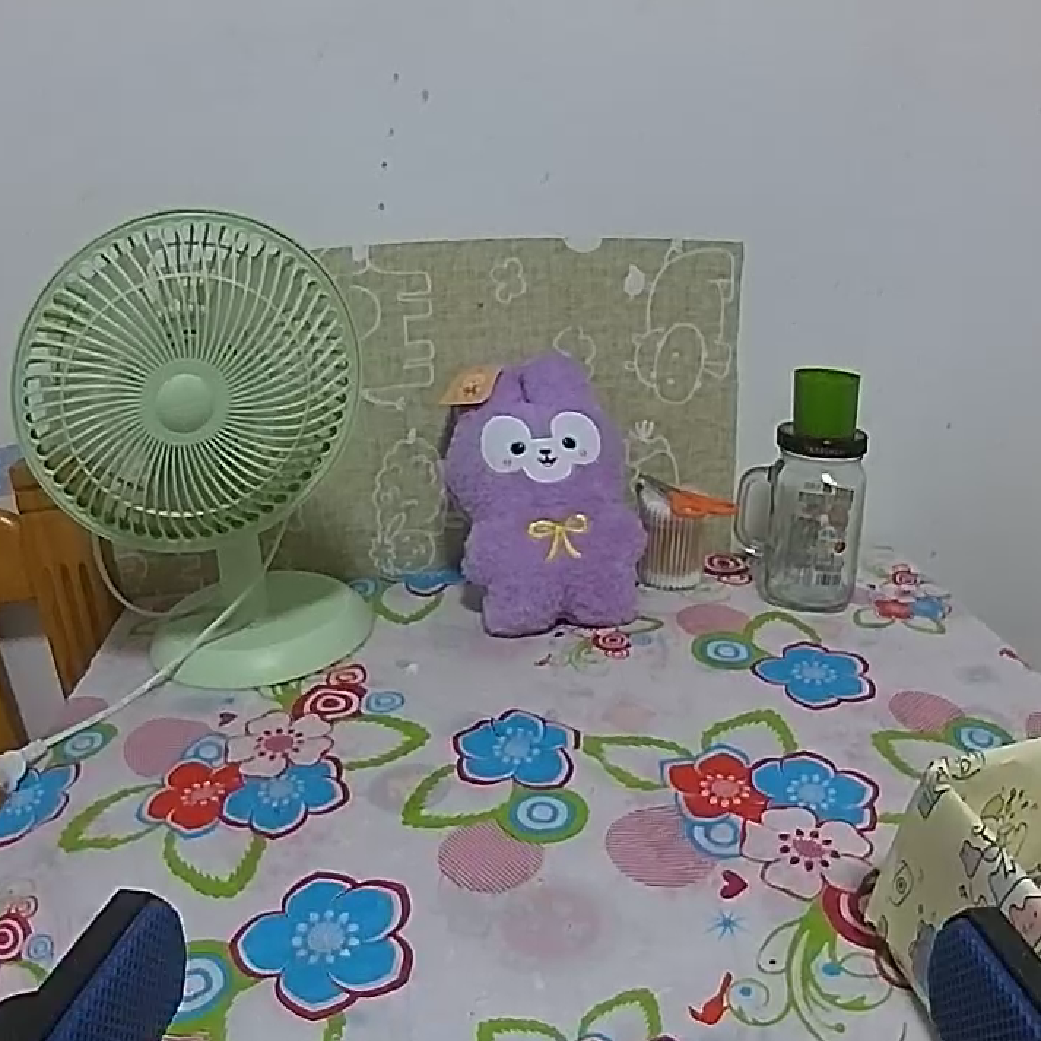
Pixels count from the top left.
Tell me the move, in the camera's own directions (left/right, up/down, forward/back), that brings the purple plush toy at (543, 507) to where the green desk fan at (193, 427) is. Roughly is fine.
Left 20 centimeters, up 3 centimeters, back 17 centimeters
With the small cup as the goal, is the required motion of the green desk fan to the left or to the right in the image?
Right
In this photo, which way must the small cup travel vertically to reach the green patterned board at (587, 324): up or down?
Up
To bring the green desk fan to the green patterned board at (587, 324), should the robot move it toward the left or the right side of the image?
Right
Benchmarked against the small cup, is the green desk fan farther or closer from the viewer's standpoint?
Closer
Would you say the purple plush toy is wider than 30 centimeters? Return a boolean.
False
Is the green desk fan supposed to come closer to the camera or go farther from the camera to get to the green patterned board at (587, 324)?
Farther
